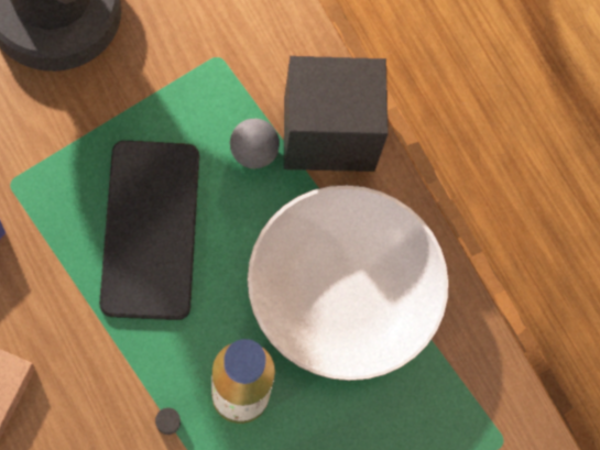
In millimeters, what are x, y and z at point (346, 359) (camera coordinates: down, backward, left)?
(110, -1053, -38)

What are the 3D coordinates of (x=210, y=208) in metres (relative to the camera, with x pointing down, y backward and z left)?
(-0.014, -1.098, 0.076)

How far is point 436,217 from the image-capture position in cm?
111.0

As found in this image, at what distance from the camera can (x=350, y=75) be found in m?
1.047

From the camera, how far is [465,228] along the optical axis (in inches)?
72.39

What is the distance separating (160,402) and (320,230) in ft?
0.645

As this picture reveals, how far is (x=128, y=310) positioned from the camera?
1058 millimetres

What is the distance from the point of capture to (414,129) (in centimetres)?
186.6

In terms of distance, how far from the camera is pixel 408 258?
108.1 centimetres

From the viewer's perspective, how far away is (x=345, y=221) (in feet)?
3.571

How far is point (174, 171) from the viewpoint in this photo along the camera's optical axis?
1098mm

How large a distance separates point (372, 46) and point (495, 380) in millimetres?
897

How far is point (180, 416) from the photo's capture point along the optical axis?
3.419 feet

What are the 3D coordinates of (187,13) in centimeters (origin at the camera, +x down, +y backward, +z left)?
(-19.0, -115.4, 10.1)
